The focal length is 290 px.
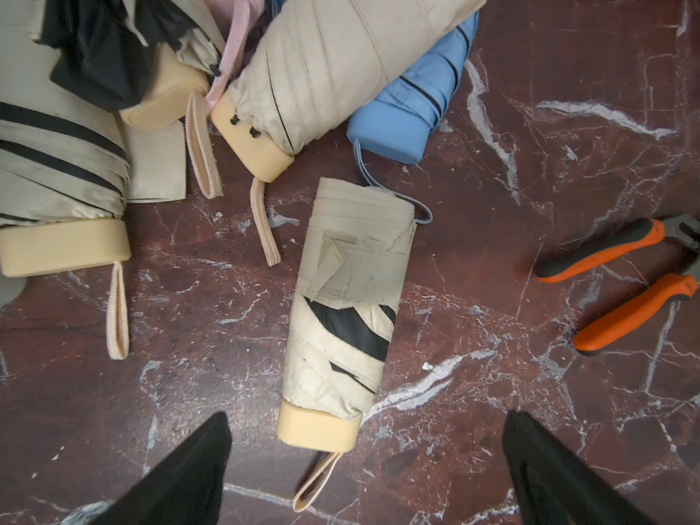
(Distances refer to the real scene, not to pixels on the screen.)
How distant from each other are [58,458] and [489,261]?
32.0 cm

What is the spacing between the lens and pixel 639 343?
0.769 feet

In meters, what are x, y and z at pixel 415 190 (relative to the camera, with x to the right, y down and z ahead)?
(0.050, -0.051, 0.217)

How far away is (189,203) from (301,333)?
0.371 ft

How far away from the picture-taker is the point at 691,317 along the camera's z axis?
23.7 cm

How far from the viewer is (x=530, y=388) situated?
0.228 meters

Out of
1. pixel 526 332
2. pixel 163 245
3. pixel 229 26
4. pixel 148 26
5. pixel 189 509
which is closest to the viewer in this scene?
pixel 189 509

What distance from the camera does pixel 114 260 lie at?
18.7 centimetres

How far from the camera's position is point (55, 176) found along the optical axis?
167mm

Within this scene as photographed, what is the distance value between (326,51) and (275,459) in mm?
245

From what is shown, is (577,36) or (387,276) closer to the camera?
(387,276)

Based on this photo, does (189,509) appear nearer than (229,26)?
Yes

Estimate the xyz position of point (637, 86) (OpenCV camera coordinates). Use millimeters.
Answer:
(241, -137, 228)

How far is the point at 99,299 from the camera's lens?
20.4 cm

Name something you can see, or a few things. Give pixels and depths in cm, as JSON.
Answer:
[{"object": "red marble desk", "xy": [638, 137], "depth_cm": 22.9}]

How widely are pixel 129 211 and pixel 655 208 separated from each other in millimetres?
406

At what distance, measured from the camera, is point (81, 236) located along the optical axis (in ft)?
0.578

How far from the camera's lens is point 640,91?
0.228 metres
